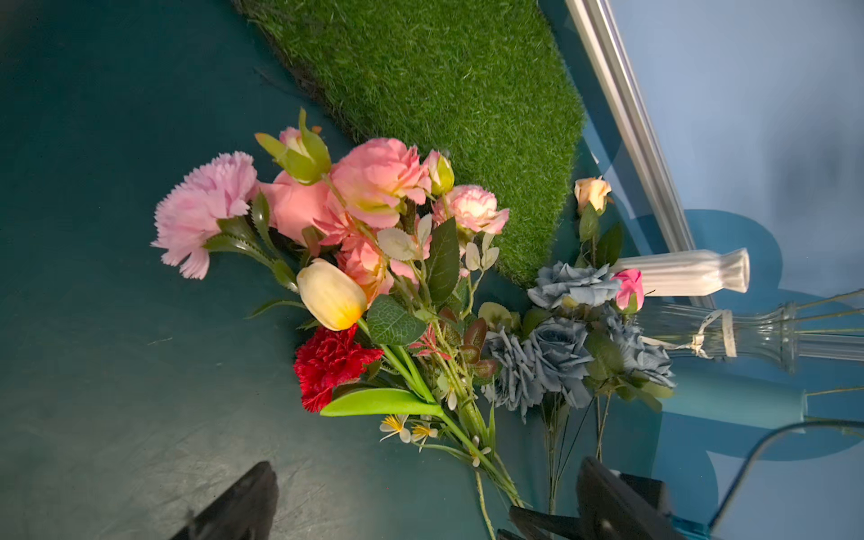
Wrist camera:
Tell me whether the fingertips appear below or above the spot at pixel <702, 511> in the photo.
Above
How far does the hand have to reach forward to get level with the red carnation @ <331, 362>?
92 mm
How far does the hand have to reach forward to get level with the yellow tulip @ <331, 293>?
93 mm
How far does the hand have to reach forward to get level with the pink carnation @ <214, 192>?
99 mm
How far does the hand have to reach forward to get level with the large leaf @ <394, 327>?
86 mm
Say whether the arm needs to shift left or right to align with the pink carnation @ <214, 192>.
Left
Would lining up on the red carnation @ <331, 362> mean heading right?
Nope
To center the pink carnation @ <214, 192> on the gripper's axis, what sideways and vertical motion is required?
Left by 109 mm / up by 60 mm
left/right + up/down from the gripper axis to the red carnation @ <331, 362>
Left by 61 mm / down by 39 mm
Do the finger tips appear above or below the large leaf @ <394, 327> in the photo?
Below
